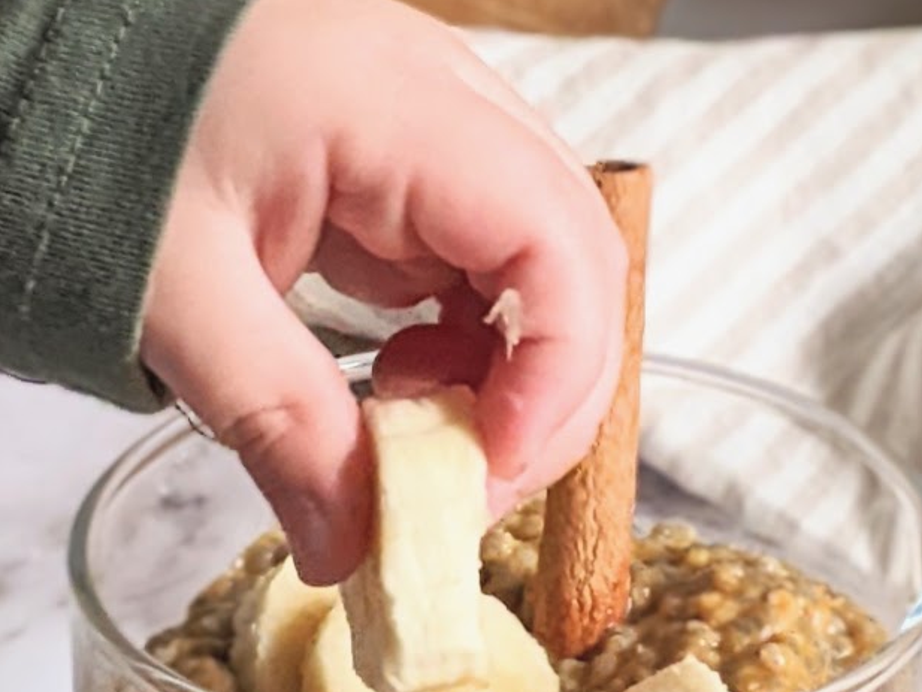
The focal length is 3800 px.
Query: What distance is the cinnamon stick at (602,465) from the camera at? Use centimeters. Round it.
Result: Approx. 37 centimeters.
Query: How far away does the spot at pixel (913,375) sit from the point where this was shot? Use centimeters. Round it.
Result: Approx. 56 centimeters.
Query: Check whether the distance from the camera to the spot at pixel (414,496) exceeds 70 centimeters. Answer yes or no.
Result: No.
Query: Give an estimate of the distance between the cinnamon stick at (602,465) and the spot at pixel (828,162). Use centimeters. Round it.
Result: Approx. 24 centimeters.
